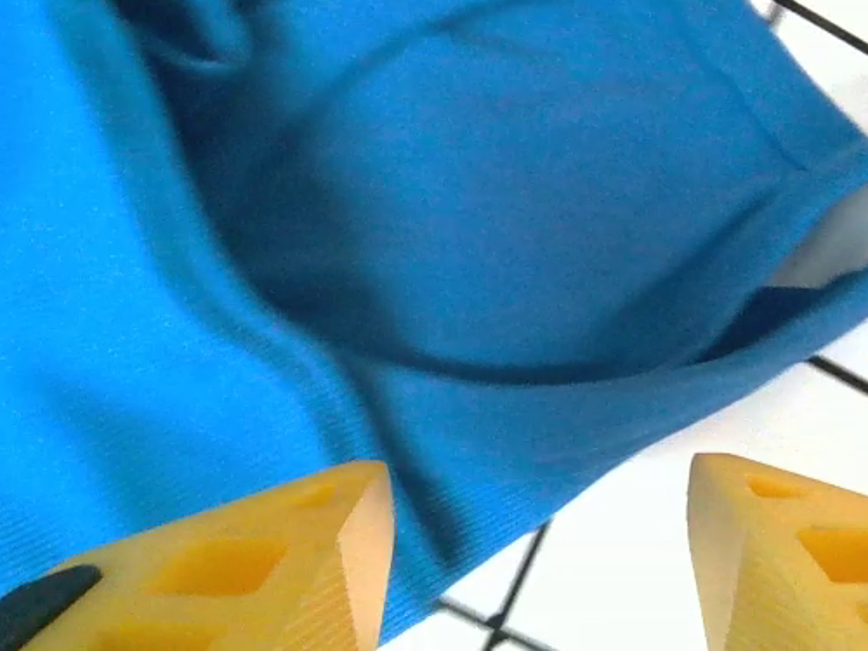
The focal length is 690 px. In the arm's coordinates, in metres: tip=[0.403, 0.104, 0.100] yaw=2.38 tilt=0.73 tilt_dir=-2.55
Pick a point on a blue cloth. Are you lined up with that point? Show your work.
Blue cloth: at (401, 151)
Spot straight below the gripper: (480, 462)
Gap right in the picture ≈ -0.020 m
Gap up in the picture ≈ 0.079 m
Picture right, in the arm's axes = (cos(yaw), sin(yaw)) = (cos(2.38), sin(2.38)) = (-0.724, 0.690)
Picture up, in the arm's axes = (-sin(yaw), cos(yaw)) = (-0.690, -0.724)
Move = gap right * picture right + gap up * picture up = -0.020 * (-0.724, 0.690) + 0.079 * (-0.690, -0.724) = (-0.040, -0.071) m
New position = tip + move = (0.403, 0.104) + (-0.040, -0.071) = (0.363, 0.033) m
Length of the move = sqrt((-0.040)^2 + (-0.071)^2) = 0.081 m
Lined up (within 0.02 m)? 0.081 >= 0.02, so no
